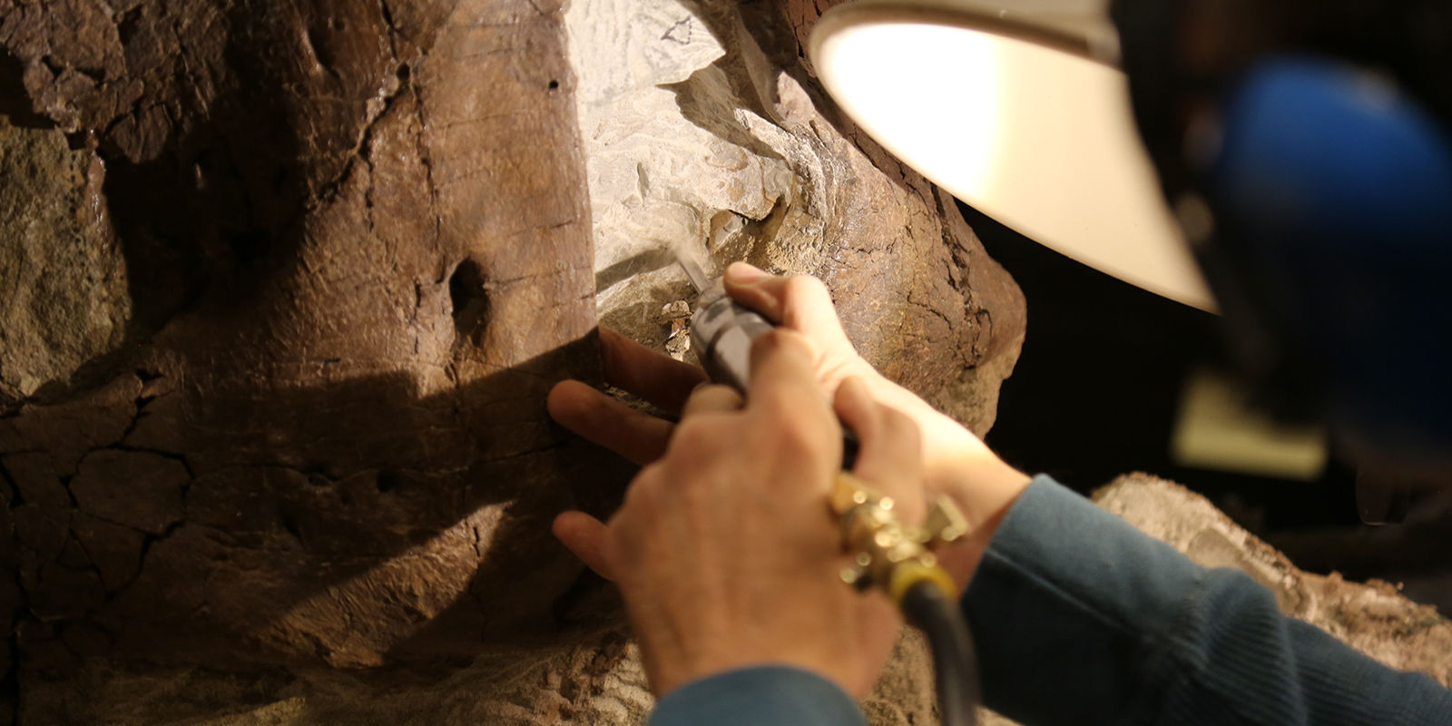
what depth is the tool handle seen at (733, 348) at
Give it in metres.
about 0.422 metres

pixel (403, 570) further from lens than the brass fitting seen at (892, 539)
yes

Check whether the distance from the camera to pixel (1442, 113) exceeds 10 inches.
no

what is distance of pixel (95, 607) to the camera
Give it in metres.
about 0.494 metres

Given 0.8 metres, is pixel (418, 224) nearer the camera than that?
yes

